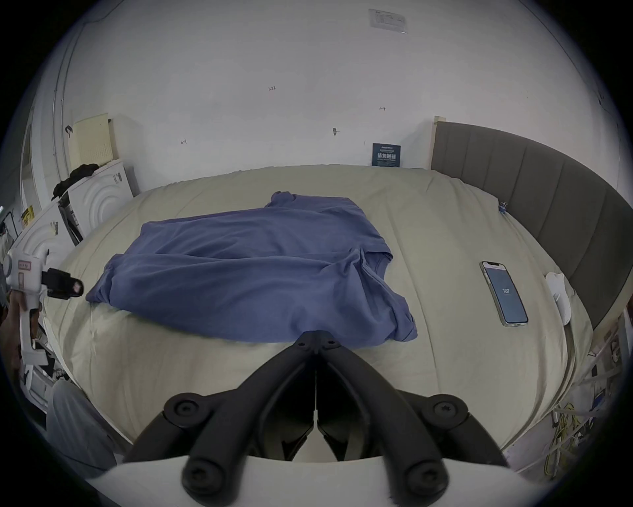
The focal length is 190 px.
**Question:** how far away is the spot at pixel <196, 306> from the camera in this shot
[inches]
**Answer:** 8.6 inches

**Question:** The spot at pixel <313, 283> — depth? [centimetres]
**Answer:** 23.9 centimetres

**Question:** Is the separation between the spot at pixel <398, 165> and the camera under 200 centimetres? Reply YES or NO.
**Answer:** YES

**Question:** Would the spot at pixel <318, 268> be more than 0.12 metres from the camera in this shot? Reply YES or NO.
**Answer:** YES

